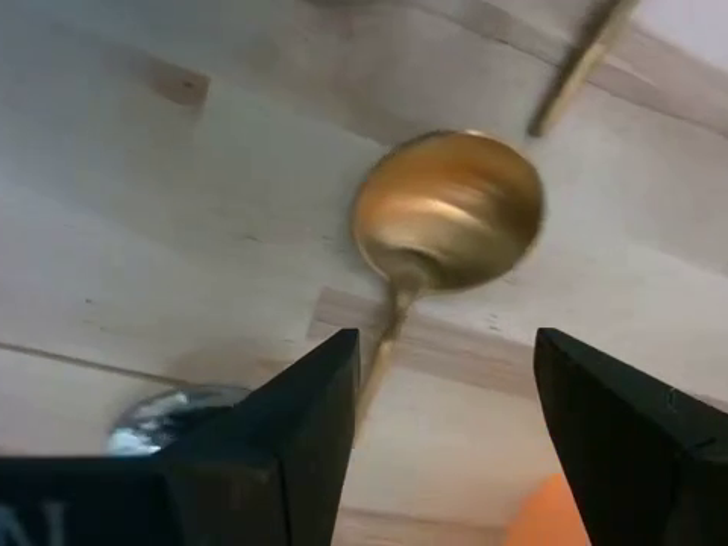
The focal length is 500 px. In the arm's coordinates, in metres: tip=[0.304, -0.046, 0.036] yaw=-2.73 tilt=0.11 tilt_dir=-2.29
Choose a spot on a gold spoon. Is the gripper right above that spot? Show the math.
Gold spoon: pixel (451, 196)
Spot straight below the gripper: (434, 288)
Offset right in the image ≈ 0.004 m
Offset up in the image ≈ 0.028 m
Image right, in the arm's axes = (cos(yaw), sin(yaw)) = (cos(-2.73), sin(-2.73)) = (-0.916, -0.400)
Image up, in the arm's axes = (-sin(yaw), cos(yaw)) = (0.400, -0.916)
Move = offset right * image right + offset up * image up = 0.004 * (-0.916, -0.400) + 0.028 * (0.400, -0.916) = (0.008, -0.027) m
New position = tip + move = (0.304, -0.046) + (0.008, -0.027) = (0.312, -0.073) m
Distance to move = sqrt(0.008^2 + (-0.027)^2) = 0.028 m
Lined up (within 0.02 m)? 0.028 >= 0.02, so no
